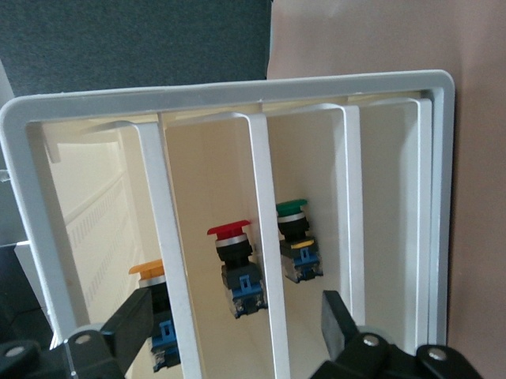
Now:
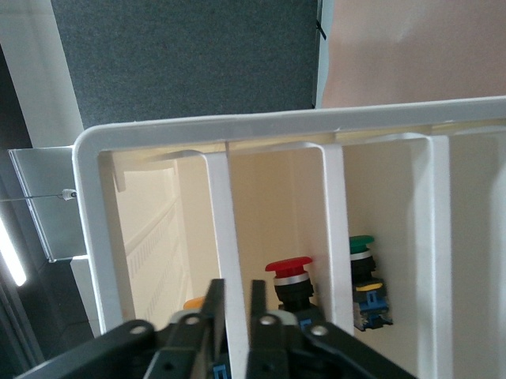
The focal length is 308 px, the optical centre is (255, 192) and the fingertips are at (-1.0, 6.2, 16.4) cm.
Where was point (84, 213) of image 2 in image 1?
[16, 186]
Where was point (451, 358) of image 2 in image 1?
[364, 298]
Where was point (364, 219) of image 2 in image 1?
[300, 184]
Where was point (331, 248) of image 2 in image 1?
[260, 209]
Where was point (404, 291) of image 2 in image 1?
[331, 246]
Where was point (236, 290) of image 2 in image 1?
[174, 251]
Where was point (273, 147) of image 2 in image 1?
[205, 117]
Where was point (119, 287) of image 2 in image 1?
[62, 260]
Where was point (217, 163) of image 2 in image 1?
[148, 133]
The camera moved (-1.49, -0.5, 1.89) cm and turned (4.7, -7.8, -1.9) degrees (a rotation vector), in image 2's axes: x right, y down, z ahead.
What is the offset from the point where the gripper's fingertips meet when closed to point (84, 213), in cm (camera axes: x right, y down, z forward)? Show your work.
In image 1: (16, 186)
Lens distortion: small
Corrected for the turn = (16, 186) rotated by (-4.7, 7.8, 1.9) degrees = (77, 204)
Disparity in y = 204 - 213 = -9 px, too small to triangulate
Estimated depth ≈ 15.4 cm
Right of the camera ≈ -8.7 cm
Down from the camera ≈ 1.0 cm
Offset = (right, down, depth) - fingertips = (-8.7, 1.0, 15.4) - (-1.0, 6.2, 16.4) = (-7.7, -5.2, -1.0) cm
Between the fingers? no
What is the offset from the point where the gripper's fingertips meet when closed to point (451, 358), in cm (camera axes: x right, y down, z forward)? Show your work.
In image 1: (364, 298)
Lens distortion: small
Corrected for the turn = (364, 298) rotated by (-4.7, 7.8, 1.9) degrees = (414, 339)
Disparity in x = 414 - 451 = -37 px
Pixels from centre = 414 - 255 = 159 px
Depth = (focal length · move right - pixels from centre · move ahead) / disparity = (308 · (-1.49) - 159 · 1.89) / (-37) = (-458.92 - 300.51) / (-37) = -759.43 / (-37) = 20.5 cm
Right of the camera ≈ 13.2 cm
Down from the camera ≈ 11.2 cm
Offset = (right, down, depth) - fingertips = (13.2, 11.2, 20.5) - (-1.0, 6.2, 16.4) = (14.2, 5.0, 4.1) cm
Between the fingers? no
